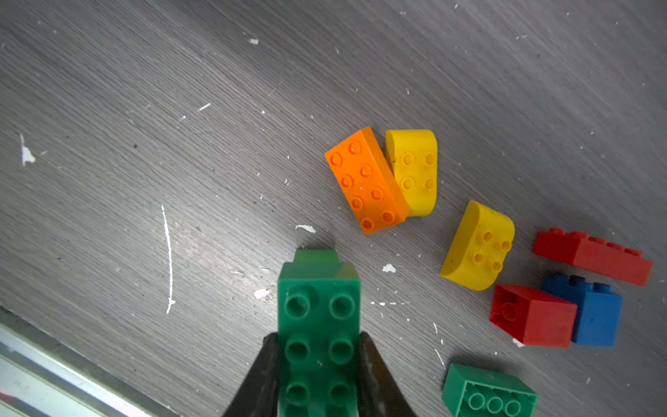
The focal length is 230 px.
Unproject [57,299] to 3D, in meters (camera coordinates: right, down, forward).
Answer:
(-0.200, 0.062, 0.176)

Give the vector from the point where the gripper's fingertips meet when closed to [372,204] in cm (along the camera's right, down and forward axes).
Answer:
(3.5, -5.5, 6.5)

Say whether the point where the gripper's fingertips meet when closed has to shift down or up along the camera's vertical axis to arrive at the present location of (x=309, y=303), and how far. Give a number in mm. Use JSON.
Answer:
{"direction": "up", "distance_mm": 20}

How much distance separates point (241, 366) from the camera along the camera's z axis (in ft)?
0.622

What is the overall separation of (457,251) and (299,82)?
0.564 feet

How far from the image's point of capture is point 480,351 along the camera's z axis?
0.204m

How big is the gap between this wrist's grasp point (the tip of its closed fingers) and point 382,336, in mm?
123

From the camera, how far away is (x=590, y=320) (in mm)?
172

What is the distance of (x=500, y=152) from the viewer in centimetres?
19.0

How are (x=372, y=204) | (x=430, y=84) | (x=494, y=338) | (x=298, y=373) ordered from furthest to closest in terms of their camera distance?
(x=494, y=338)
(x=430, y=84)
(x=372, y=204)
(x=298, y=373)

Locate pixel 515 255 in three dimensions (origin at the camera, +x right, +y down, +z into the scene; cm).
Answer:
(16.5, 3.5, 19.8)

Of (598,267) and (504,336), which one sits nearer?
(598,267)

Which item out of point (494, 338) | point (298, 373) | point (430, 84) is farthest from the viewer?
point (494, 338)

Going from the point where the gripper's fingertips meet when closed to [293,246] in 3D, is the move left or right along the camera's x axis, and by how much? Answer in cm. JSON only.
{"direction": "left", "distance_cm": 2.3}

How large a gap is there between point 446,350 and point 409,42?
9.34 inches

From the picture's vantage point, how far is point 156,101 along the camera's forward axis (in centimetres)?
16.9

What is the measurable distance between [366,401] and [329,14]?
0.216 meters

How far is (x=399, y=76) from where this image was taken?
0.180 metres

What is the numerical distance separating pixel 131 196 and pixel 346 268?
173 mm

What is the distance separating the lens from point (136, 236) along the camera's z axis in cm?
17.6

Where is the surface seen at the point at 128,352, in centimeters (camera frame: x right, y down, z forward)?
(-15.1, 10.4, 18.3)

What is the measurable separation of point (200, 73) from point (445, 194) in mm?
206

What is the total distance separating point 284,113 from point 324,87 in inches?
1.41

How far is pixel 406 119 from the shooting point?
0.183 metres

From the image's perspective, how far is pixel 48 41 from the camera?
0.161 m

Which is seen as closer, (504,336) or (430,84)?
(430,84)
